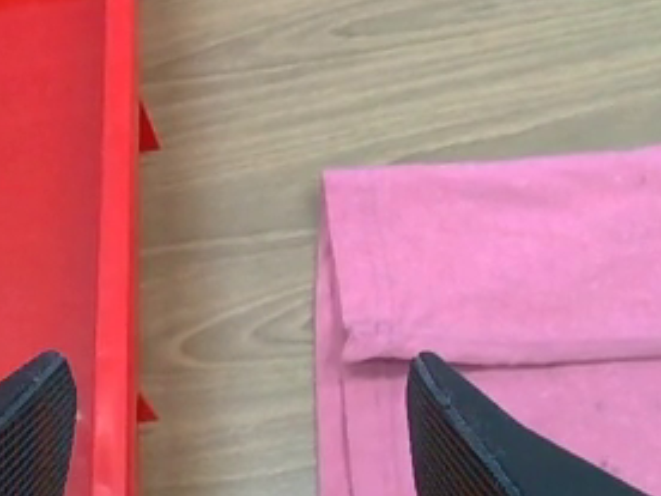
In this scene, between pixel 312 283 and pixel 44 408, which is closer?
pixel 44 408

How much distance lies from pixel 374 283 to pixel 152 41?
206 mm

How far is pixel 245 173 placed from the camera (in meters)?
0.47

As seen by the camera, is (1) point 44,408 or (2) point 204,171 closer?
(1) point 44,408

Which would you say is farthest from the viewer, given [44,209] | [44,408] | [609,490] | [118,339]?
[44,209]

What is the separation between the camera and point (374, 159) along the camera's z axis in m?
0.47

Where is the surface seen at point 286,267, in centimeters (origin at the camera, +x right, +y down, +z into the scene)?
(-2.1, 0.9, 44.0)

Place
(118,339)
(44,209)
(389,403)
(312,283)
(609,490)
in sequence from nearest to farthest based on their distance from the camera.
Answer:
(609,490) → (118,339) → (389,403) → (312,283) → (44,209)

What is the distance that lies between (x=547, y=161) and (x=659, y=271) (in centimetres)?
7.3

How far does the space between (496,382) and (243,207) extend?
0.15 m

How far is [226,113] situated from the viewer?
490 millimetres

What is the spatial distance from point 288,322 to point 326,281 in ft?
0.09

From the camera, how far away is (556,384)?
15.68 inches

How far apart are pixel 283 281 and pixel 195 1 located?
193 millimetres

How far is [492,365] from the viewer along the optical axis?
0.41m

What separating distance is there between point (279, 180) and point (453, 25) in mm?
130

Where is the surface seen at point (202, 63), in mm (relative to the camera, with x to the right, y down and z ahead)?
(-70, -100, 509)

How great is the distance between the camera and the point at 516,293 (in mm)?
414

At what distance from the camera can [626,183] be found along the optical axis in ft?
1.43

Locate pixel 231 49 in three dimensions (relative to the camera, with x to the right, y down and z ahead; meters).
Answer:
(-0.055, -0.109, 0.512)

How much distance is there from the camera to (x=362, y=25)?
0.51m

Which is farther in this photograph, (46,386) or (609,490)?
(46,386)

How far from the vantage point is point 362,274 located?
420 millimetres
